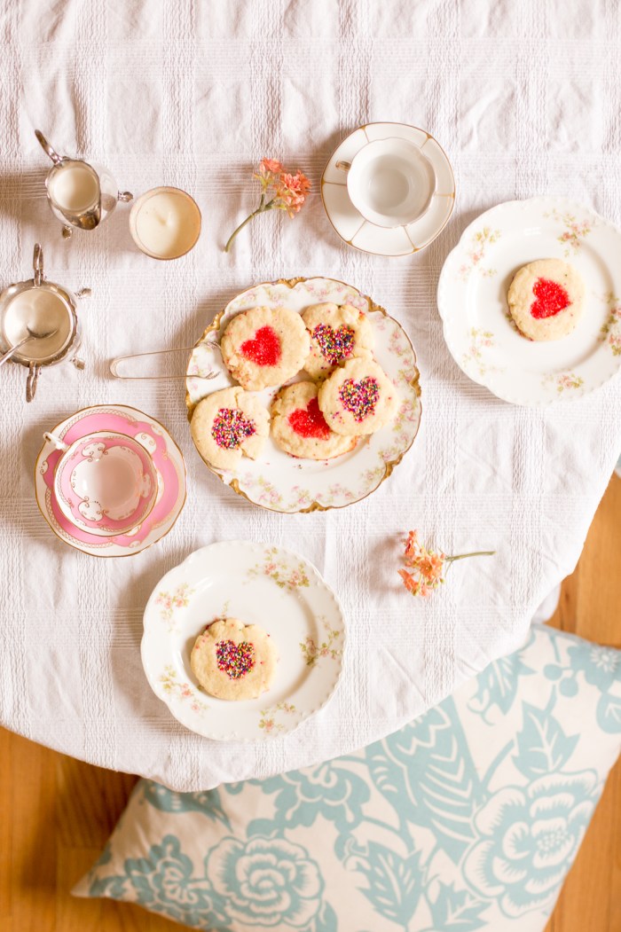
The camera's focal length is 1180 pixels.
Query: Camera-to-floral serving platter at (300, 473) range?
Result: Approx. 46.9 inches
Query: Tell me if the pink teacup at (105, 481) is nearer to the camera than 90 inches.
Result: Yep
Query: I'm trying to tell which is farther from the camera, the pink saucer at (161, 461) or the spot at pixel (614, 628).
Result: The spot at pixel (614, 628)
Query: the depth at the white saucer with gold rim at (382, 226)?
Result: Approx. 45.9 inches
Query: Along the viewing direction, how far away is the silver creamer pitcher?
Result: Approx. 45.6 inches
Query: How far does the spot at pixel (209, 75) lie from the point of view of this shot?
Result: Approx. 46.8 inches
